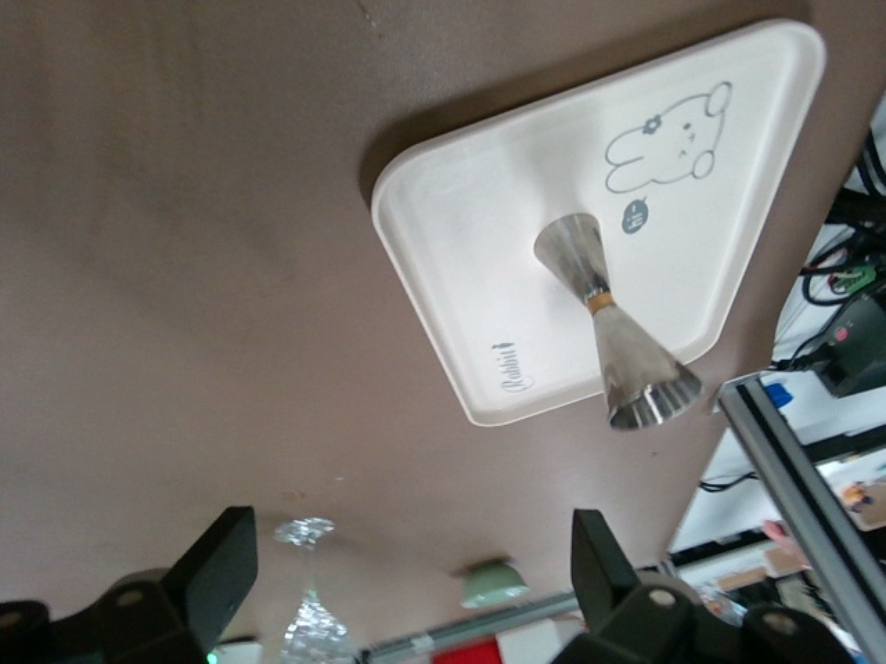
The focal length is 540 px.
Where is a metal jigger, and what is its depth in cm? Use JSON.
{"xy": [651, 388], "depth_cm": 24.9}
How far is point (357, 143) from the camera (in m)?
0.236
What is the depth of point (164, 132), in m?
0.212
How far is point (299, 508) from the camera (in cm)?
57.6
